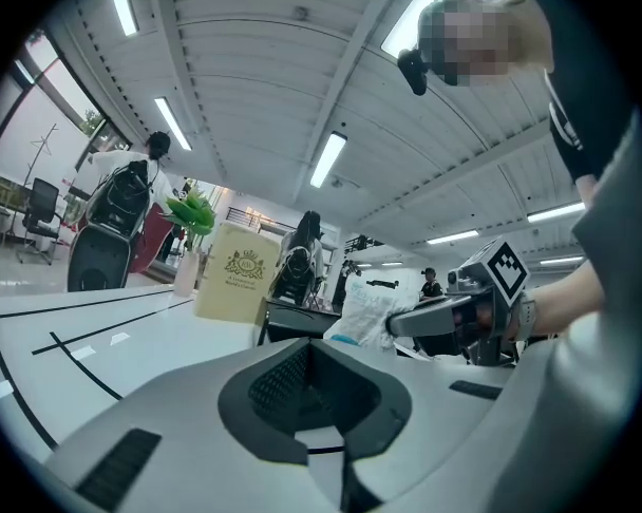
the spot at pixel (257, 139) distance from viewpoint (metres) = 2.24
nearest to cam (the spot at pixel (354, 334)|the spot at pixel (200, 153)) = spot at pixel (354, 334)
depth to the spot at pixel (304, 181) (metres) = 3.23
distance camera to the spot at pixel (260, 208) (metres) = 5.81
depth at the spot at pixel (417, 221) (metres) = 3.52
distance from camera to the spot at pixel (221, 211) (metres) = 5.53
